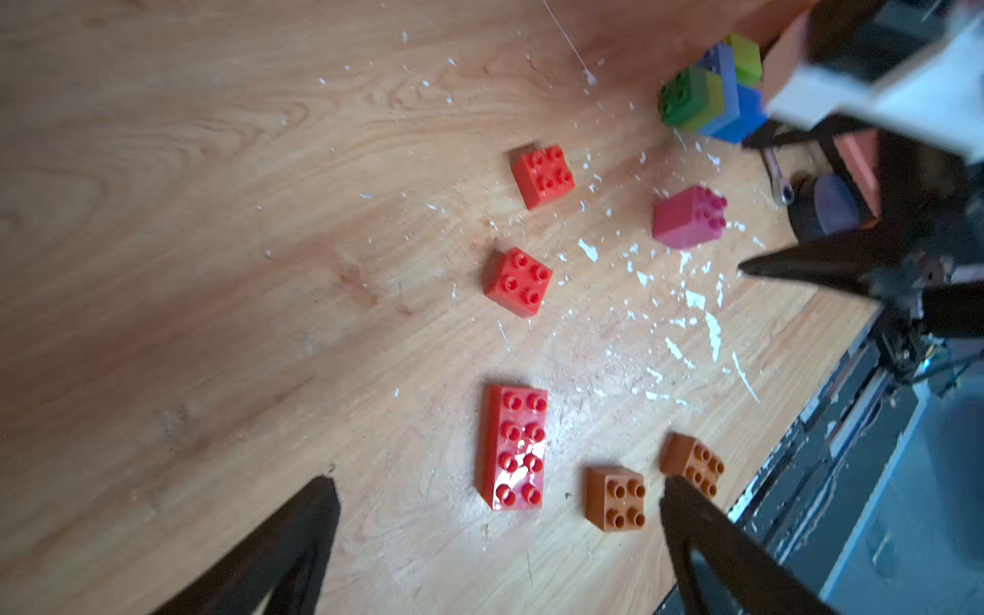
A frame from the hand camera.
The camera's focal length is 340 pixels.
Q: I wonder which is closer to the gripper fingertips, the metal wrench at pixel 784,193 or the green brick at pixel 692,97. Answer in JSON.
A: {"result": "green brick"}
